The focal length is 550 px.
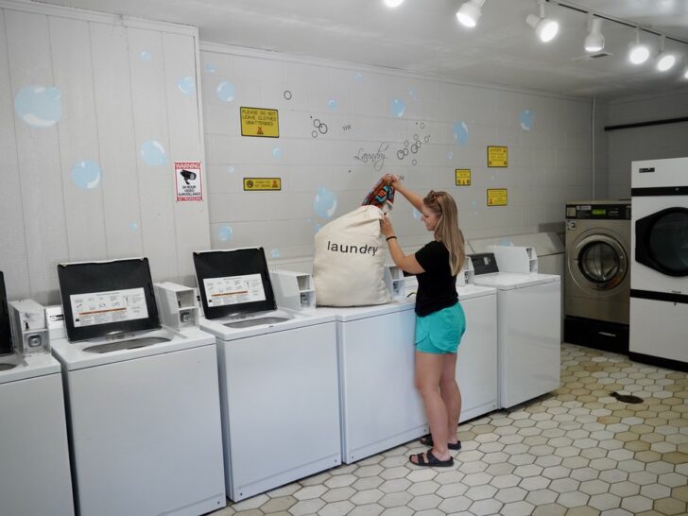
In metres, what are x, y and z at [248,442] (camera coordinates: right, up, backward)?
(-0.48, -0.92, -2.73)

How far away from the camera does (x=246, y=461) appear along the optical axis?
274cm

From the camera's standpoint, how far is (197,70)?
3.24 m

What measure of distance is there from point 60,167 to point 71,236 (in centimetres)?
36

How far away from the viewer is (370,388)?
3.13 m

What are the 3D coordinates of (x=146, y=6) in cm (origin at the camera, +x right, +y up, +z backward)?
(-102, 131, -286)

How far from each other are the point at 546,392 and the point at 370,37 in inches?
110

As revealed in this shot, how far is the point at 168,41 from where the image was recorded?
3135 mm

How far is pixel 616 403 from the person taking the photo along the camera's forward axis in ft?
12.8

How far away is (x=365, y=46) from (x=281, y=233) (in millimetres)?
1390

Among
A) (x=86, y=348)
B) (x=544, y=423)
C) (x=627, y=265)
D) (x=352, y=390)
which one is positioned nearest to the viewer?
(x=86, y=348)

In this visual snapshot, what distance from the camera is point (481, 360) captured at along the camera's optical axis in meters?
3.65

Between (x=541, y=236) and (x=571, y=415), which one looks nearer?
(x=571, y=415)

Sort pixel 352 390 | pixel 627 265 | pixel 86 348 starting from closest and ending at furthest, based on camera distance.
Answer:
1. pixel 86 348
2. pixel 352 390
3. pixel 627 265

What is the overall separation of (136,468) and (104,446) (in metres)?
0.18

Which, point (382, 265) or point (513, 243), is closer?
point (382, 265)

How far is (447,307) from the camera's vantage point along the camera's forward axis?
305cm

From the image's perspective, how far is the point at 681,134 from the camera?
5.62 m

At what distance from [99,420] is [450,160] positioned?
137 inches

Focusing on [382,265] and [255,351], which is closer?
[255,351]

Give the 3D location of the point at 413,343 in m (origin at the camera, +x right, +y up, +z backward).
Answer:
(0.42, -0.52, -3.32)

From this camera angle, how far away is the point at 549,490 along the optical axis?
9.09 feet

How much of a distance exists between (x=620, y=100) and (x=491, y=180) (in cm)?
217
